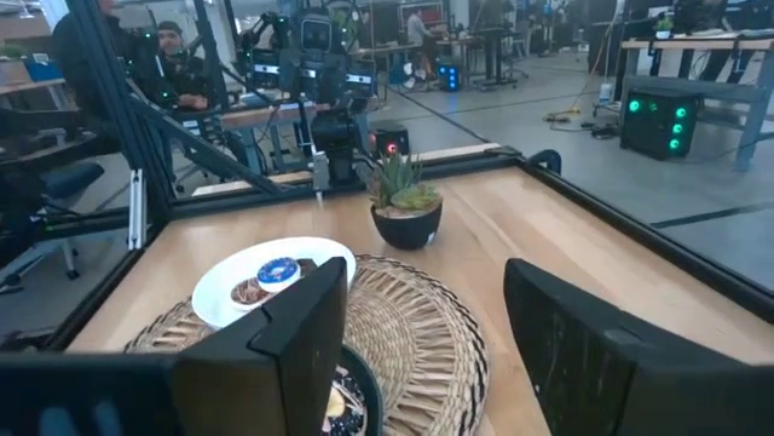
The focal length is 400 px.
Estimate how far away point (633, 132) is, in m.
3.424
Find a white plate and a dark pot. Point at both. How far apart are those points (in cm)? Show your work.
White plate: pixel (237, 268), depth ≈ 52.1 cm
Dark pot: pixel (404, 231), depth ≈ 53.9 cm
Difference across the image ≈ 22.7 cm
Depth difference = 53.9 − 52.1 = 1.8 cm
Total distance = √(difference across the image² + depth difference²) = √(22.7² + 1.8²) = 22.8 cm
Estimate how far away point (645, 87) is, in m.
3.306
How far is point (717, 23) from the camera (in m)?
3.108
